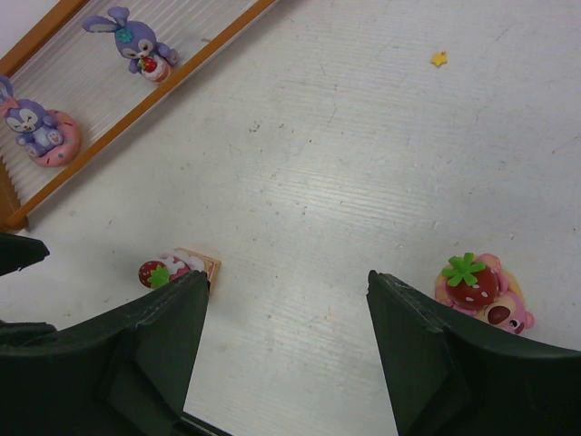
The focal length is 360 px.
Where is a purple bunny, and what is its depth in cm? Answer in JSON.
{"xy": [136, 40], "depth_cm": 31.8}
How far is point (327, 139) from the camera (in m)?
0.31
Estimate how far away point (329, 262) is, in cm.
29.6
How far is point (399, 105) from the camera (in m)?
0.29
